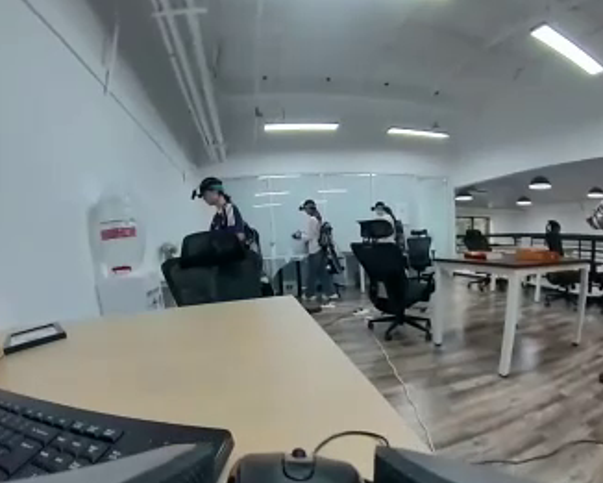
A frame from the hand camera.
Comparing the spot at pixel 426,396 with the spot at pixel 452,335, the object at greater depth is the spot at pixel 452,335.
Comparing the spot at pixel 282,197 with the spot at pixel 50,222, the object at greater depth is the spot at pixel 282,197.
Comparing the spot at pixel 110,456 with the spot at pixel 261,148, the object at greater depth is the spot at pixel 261,148.
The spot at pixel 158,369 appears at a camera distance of 0.34 m.
